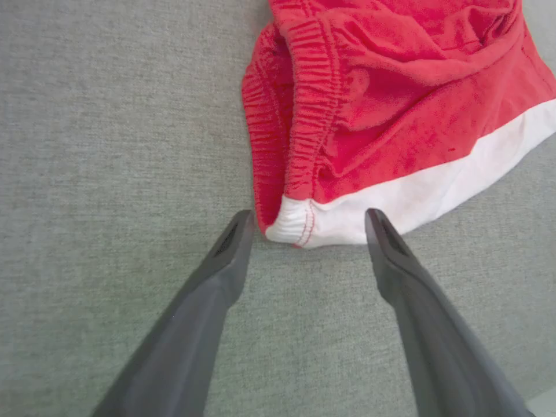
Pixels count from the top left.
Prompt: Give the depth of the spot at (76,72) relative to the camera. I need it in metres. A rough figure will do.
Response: around 0.12 metres

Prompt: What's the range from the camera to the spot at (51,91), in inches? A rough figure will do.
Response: around 5 inches

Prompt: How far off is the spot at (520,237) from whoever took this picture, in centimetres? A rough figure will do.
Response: around 18 centimetres

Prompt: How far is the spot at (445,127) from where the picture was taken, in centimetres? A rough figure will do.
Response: around 15 centimetres

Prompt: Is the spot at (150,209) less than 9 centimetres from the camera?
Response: nope

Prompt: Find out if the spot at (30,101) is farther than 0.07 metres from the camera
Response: yep

